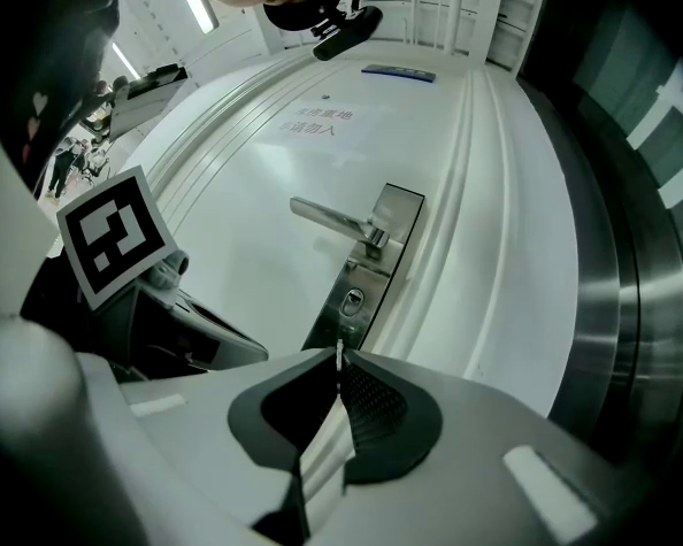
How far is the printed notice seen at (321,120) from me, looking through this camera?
Approximately 14.2 inches
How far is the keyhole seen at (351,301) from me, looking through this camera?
Approximately 9.0 inches
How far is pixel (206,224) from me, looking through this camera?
Approximately 12.8 inches
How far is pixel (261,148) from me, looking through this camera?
Approximately 14.4 inches
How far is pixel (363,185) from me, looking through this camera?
Approximately 11.2 inches
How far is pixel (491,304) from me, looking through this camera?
Approximately 6.3 inches
